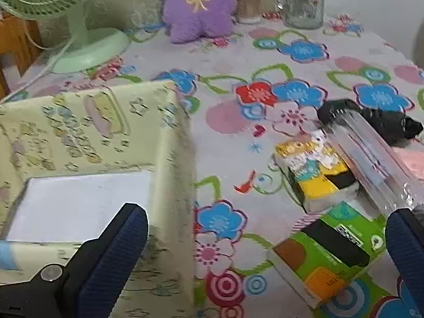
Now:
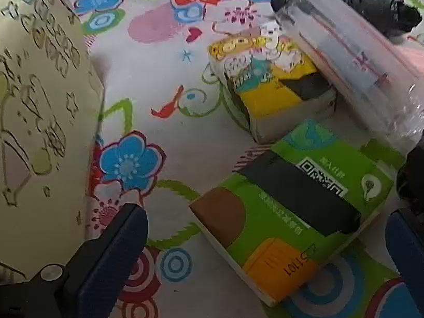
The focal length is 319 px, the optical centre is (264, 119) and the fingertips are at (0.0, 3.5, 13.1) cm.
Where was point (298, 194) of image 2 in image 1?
[335, 243]
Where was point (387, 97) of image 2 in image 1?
[391, 189]
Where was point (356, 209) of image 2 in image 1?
[368, 254]
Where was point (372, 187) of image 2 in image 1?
[377, 242]
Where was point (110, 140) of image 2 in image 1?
[204, 204]
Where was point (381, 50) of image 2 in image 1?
[389, 159]
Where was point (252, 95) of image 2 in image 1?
[307, 184]
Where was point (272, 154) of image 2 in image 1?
[320, 221]
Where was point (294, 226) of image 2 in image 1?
[332, 261]
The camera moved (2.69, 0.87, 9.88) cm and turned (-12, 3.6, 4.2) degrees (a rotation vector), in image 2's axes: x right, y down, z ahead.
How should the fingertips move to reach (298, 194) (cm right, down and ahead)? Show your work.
Same point in image 1: (335, 243)
Lens distortion: too large to triangulate
Estimated depth ≈ 12.4 cm
Right of the camera = (x - centre x) · depth / focal length = (298 - 264) · 12.4 / 319 = 1.3 cm
Down from the camera = (y - centre y) · depth / focal length = (194 - 119) · 12.4 / 319 = 2.9 cm
Offset = (right, down, depth) - fingertips = (1.3, 2.9, 12.4) - (0.0, 3.5, 13.1) = (1.3, -0.6, -0.7) cm
Between the fingers? yes
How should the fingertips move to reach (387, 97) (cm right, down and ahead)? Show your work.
Same point in image 1: (391, 189)
Lens distortion: too large to triangulate
Estimated depth ≈ 14.5 cm
Right of the camera ≈ 5.9 cm
Down from the camera ≈ -1.1 cm
Offset = (right, down, depth) - fingertips = (5.9, -1.1, 14.5) - (0.0, 3.5, 13.1) = (5.9, -4.6, 1.4) cm
Between the fingers? no
